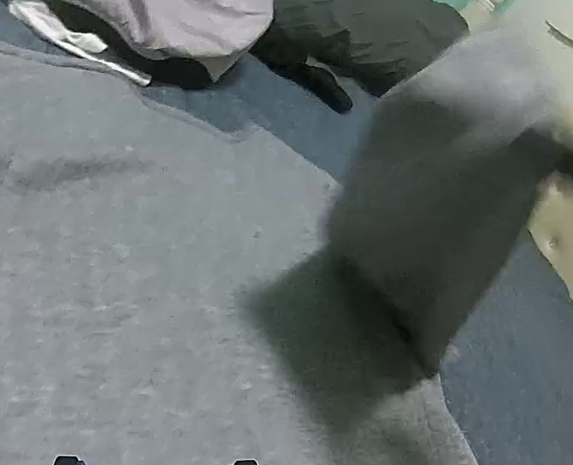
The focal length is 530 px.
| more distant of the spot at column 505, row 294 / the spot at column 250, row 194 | The spot at column 505, row 294. |
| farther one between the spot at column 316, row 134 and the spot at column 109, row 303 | The spot at column 316, row 134. |
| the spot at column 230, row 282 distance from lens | 0.359 m. |
